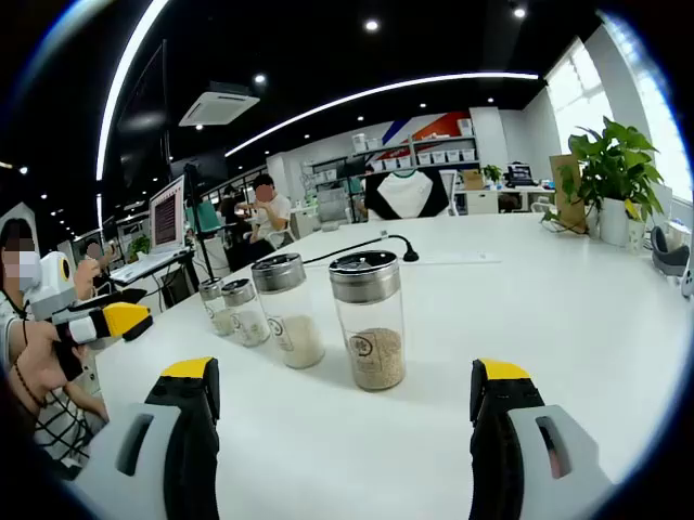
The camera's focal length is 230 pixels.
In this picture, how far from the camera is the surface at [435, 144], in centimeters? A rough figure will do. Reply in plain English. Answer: The surface at [435, 144] is at a depth of 428 centimeters.
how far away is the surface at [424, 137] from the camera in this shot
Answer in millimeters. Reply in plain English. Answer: The distance between the lens and the surface at [424, 137] is 4440 millimeters.
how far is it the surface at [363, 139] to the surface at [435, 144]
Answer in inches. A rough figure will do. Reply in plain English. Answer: The surface at [435, 144] lies at a distance from the surface at [363, 139] of about 65 inches.
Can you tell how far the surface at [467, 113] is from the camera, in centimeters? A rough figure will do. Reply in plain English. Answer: Measured from the camera, the surface at [467, 113] is 377 centimeters away.
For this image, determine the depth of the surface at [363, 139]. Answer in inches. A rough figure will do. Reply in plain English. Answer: The distance between the lens and the surface at [363, 139] is 190 inches.
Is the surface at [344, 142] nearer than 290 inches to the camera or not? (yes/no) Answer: yes
